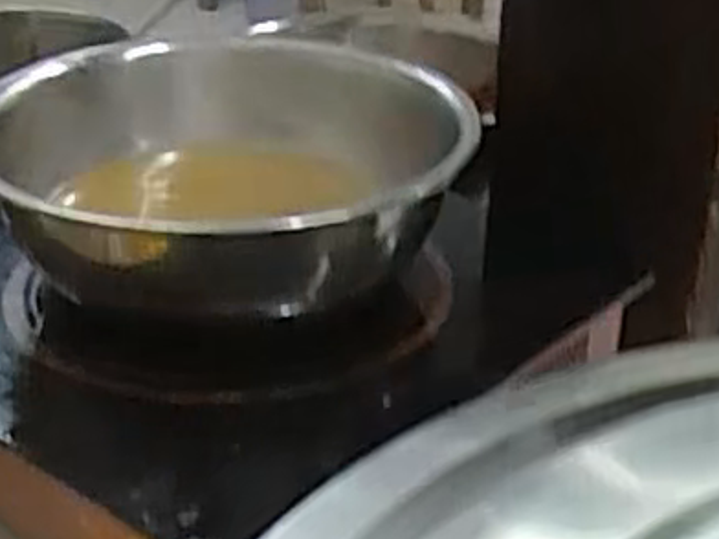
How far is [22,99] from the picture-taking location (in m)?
0.663

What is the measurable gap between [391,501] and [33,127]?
35.7 cm

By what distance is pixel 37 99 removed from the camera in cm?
66.2

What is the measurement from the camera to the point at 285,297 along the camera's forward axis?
22.64 inches

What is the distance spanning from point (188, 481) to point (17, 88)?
26.6cm

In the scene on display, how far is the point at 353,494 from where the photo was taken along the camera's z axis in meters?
0.422

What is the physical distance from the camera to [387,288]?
606mm

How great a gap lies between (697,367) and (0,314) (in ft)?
1.131

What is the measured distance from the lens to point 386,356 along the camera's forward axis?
584 mm

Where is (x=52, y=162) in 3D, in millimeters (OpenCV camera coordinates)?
(-173, -60, 691)

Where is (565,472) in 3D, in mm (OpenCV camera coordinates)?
(71, 70, 418)

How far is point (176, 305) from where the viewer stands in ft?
1.916

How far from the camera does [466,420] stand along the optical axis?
45.4 centimetres

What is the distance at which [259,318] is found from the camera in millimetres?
576

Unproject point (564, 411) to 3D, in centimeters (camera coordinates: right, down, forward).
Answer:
(7.7, 5.4, 45.7)
